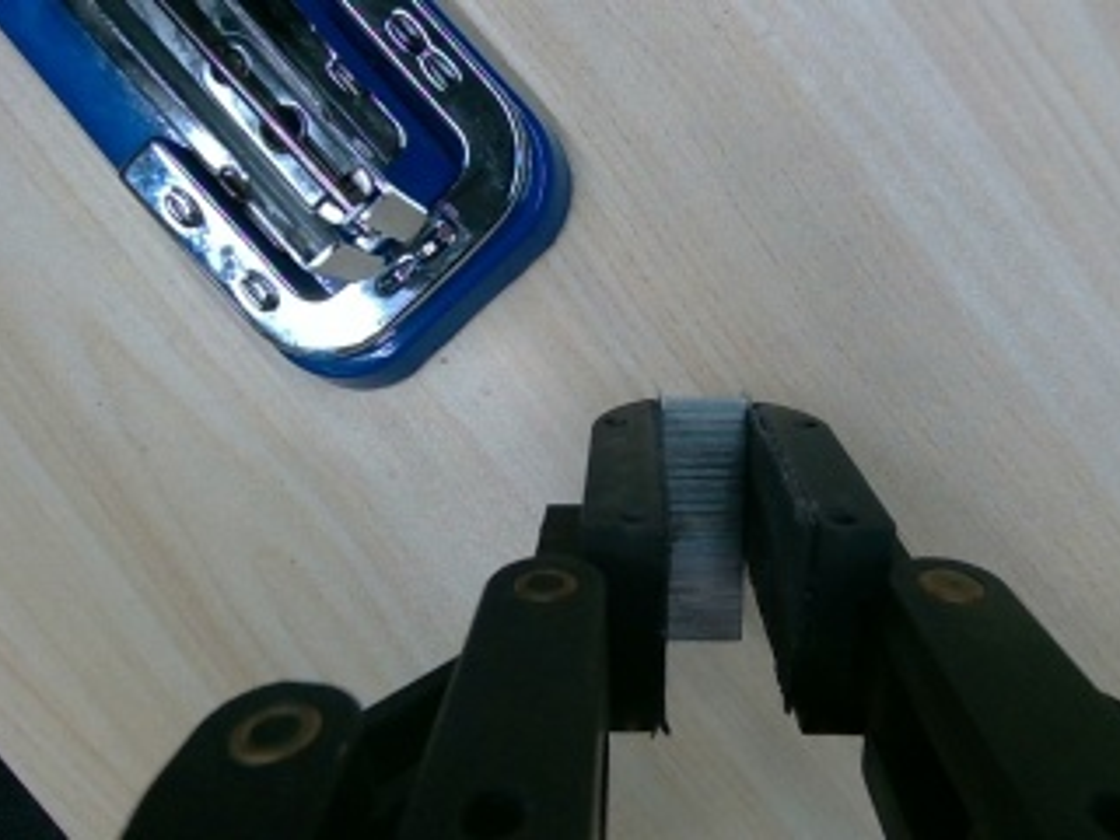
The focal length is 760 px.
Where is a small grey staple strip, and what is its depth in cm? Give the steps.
Position in the image: (698, 421)
Edges: (705, 400), (705, 638)
Size in the image = 638 - 400 = 238 px
Physical size ~ 3.4 cm
Depth = focal length * physical size / size in the image = 760 * 3.4 / 238 = 10.9 cm
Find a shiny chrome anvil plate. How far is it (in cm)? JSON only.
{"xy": [327, 148], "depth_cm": 11.7}
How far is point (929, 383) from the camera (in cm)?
13.4
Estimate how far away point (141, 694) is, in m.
0.142
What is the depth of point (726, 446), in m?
0.105
